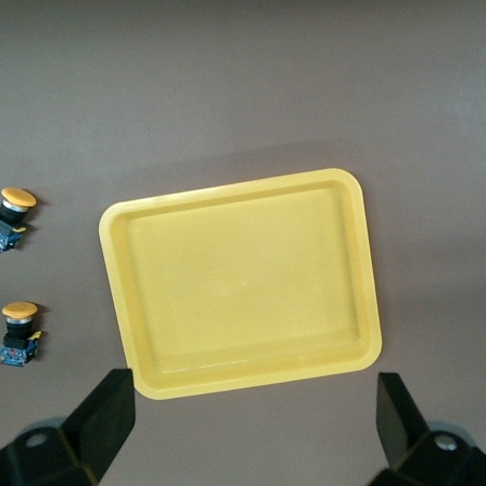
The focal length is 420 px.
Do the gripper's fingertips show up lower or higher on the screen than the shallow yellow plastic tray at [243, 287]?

lower

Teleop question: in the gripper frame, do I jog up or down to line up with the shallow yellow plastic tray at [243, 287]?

down

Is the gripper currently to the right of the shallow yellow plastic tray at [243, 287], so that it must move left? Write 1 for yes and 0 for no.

1

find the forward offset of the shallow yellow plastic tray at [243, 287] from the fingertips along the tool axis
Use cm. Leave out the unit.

39.1

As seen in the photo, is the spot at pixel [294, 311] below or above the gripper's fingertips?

above

